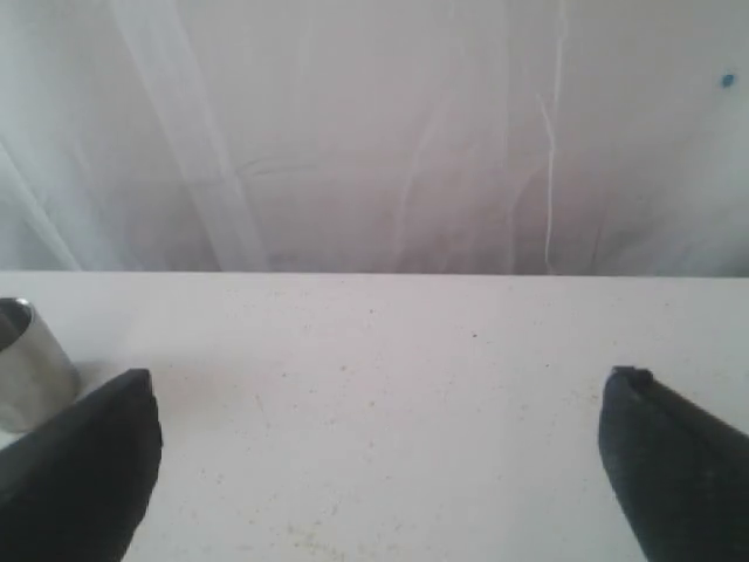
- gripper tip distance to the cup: 40.8 cm.
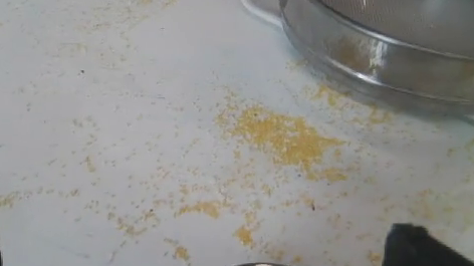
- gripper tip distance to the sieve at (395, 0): 35.8 cm.
